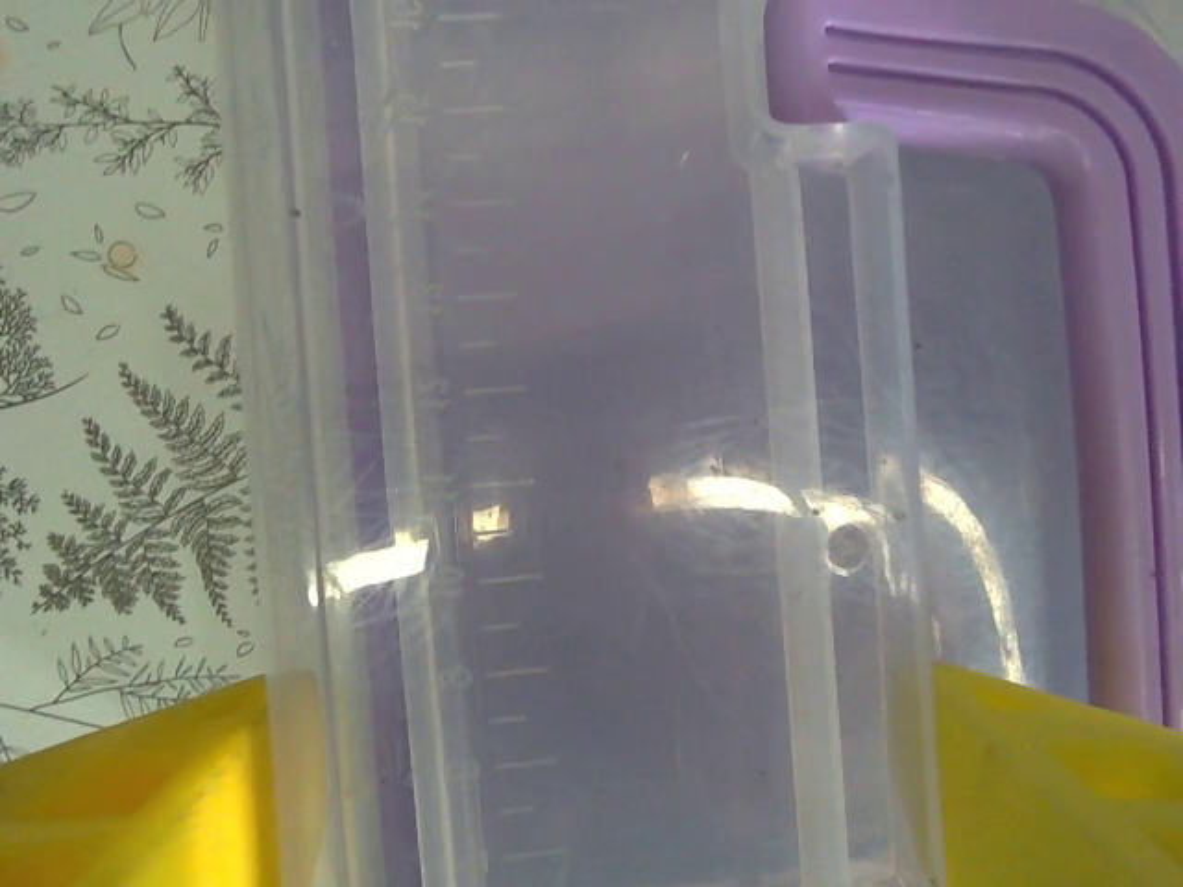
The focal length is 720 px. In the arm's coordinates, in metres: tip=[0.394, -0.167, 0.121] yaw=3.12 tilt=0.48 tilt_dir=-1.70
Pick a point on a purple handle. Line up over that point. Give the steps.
Purple handle: at (1058, 87)
Spot straight below the gripper: (587, 582)
Error right in the image ≈ 0.135 m
Error up in the image ≈ 0.136 m
Image right, in the arm's axes = (cos(yaw), sin(yaw)) = (cos(3.12), sin(3.12)) = (-1.000, 0.022)
Image up, in the arm's axes = (-sin(yaw), cos(yaw)) = (-0.022, -1.000)
Move = error right * image right + error up * image up = 0.135 * (-1.000, 0.022) + 0.136 * (-0.022, -1.000) = (-0.138, -0.133) m
Target = tip + move = (0.394, -0.167) + (-0.138, -0.133) = (0.256, -0.300) m
Distance to move = sqrt((-0.138)^2 + (-0.133)^2) = 0.192 m
Lined up already (within 0.02 m)? 0.192 >= 0.02, so no
